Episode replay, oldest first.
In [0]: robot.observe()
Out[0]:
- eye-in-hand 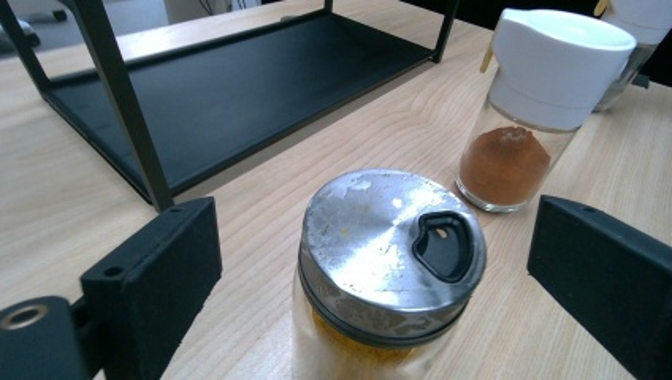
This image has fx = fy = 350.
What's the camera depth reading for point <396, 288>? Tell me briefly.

The camera sees point <396, 288> at a depth of 4.2 in.

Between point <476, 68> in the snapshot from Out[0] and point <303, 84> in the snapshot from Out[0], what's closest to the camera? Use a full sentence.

Between point <476, 68> in the snapshot from Out[0] and point <303, 84> in the snapshot from Out[0], the one that comes first in depth is point <303, 84> in the snapshot from Out[0].

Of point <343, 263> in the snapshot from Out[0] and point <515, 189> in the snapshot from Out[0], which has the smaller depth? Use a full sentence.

In the depth comparison of point <343, 263> in the snapshot from Out[0] and point <515, 189> in the snapshot from Out[0], the closer one is point <343, 263> in the snapshot from Out[0].

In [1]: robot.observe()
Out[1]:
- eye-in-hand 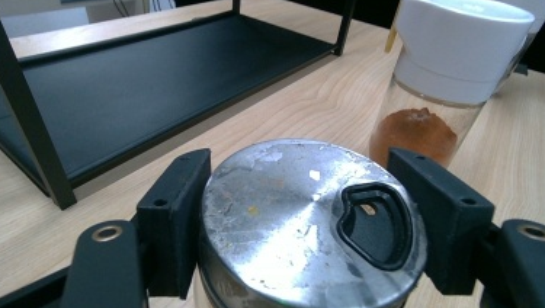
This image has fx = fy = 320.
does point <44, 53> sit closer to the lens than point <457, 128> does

nope

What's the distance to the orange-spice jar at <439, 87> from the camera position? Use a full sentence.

In this image, the depth of the orange-spice jar at <439, 87> is roughly 9.5 in.

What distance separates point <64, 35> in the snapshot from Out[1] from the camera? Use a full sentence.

The camera is separated from point <64, 35> in the snapshot from Out[1] by 19.3 in.

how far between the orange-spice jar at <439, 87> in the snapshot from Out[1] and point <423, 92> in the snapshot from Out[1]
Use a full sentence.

The vector from the orange-spice jar at <439, 87> in the snapshot from Out[1] to point <423, 92> in the snapshot from Out[1] has a length of 0.5 in.

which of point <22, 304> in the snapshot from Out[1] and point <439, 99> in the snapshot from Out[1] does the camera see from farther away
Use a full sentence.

From the camera's viewpoint, the farther of point <22, 304> in the snapshot from Out[1] and point <439, 99> in the snapshot from Out[1] is point <439, 99> in the snapshot from Out[1].

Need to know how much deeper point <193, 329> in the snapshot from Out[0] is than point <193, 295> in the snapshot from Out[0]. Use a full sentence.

The camera's distance to point <193, 329> in the snapshot from Out[0] is greater than its distance to point <193, 295> in the snapshot from Out[0] by 5.6 in.

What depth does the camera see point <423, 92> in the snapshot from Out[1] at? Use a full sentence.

The distance between the lens and point <423, 92> in the snapshot from Out[1] is 9.9 in.

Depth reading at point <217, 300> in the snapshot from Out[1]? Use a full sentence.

Relative to the camera, point <217, 300> in the snapshot from Out[1] sits at a depth of 2.9 in.

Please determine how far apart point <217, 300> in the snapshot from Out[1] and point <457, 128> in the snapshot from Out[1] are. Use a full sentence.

Point <457, 128> in the snapshot from Out[1] lies at a distance from point <217, 300> in the snapshot from Out[1] of about 10.1 in.

